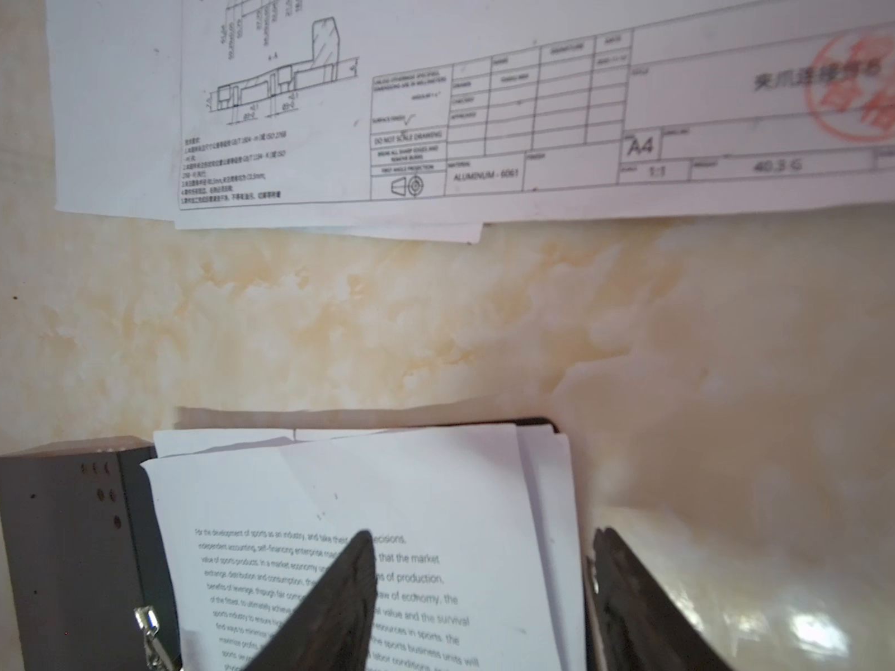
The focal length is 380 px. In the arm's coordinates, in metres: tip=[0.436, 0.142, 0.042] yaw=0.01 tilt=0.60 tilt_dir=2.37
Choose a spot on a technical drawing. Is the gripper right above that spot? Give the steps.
Technical drawing: pixel (271, 89)
Spot straight below the gripper: (513, 506)
Gap right in the picture: about -0.107 m
Gap up in the picture: about 0.141 m
Picture right, in the arm's axes = (cos(yaw), sin(yaw)) = (cos(0.01), sin(0.01)) = (1.000, 0.010)
Picture up, in the arm's axes = (-sin(yaw), cos(yaw)) = (-0.010, 1.000)
Move = gap right * picture right + gap up * picture up = -0.107 * (1.000, 0.010) + 0.141 * (-0.010, 1.000) = (-0.108, 0.140) m
Goal = tip + move = (0.436, 0.142) + (-0.108, 0.140) = (0.328, 0.282) m
Length of the move = sqrt((-0.108)^2 + 0.140^2) = 0.177 m
Lined up (within 0.02 m)? 0.177 >= 0.02, so no
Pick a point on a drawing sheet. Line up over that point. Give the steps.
Drawing sheet: pixel (364, 110)
Spot straight below the gripper: (513, 506)
Gap right in the picture: about -0.058 m
Gap up in the picture: about 0.124 m
Picture right, in the arm's axes = (cos(yaw), sin(yaw)) = (cos(0.01), sin(0.01)) = (1.000, 0.010)
Picture up, in the arm's axes = (-sin(yaw), cos(yaw)) = (-0.010, 1.000)
Move = gap right * picture right + gap up * picture up = -0.058 * (1.000, 0.010) + 0.124 * (-0.010, 1.000) = (-0.059, 0.123) m
Goal = tip + move = (0.436, 0.142) + (-0.059, 0.123) = (0.377, 0.265) m
Length of the move = sqrt((-0.059)^2 + 0.123^2) = 0.136 m
Already lined up (within 0.02 m)? 0.136 >= 0.02, so no
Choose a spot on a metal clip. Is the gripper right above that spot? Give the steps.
Metal clip: pixel (147, 616)
Spot straight below the gripper: (513, 506)
Gap right in the picture: about -0.208 m
Gap up in the picture: about -0.097 m
Picture right, in the arm's axes = (cos(yaw), sin(yaw)) = (cos(0.01), sin(0.01)) = (1.000, 0.010)
Picture up, in the arm's axes = (-sin(yaw), cos(yaw)) = (-0.010, 1.000)
Move = gap right * picture right + gap up * picture up = -0.208 * (1.000, 0.010) + (-0.097) * (-0.010, 1.000) = (-0.207, -0.099) m
Goal = tip + move = (0.436, 0.142) + (-0.207, -0.099) = (0.229, 0.043) m
Length of the move = sqrt((-0.207)^2 + (-0.099)^2) = 0.229 m
Lined up (within 0.02 m)? 0.229 >= 0.02, so no
